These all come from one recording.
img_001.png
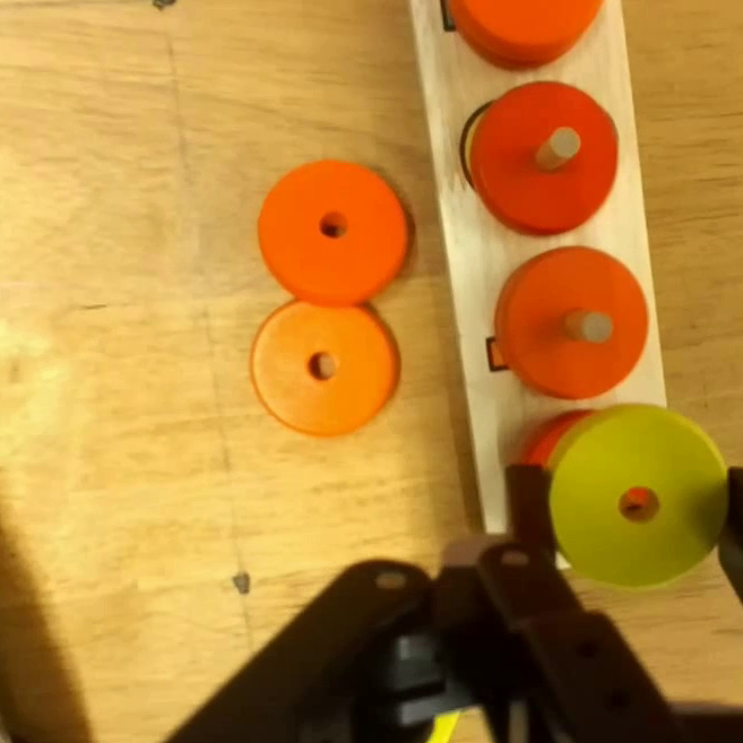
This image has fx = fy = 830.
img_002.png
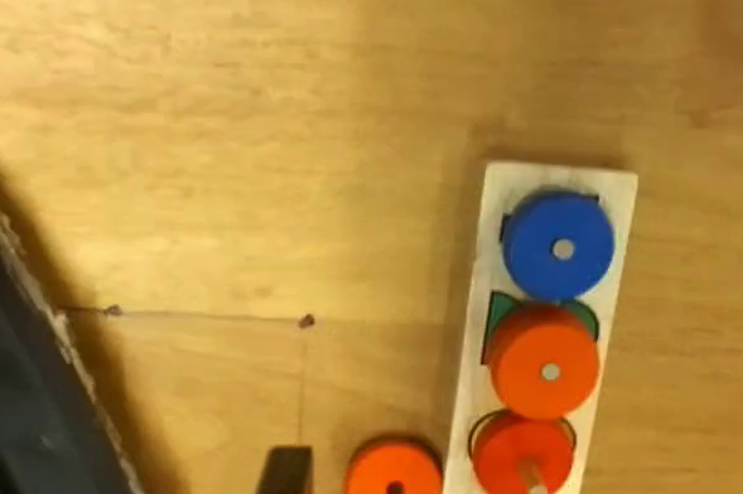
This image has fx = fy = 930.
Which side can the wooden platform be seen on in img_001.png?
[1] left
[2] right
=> [1] left
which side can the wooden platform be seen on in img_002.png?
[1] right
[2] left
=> [2] left
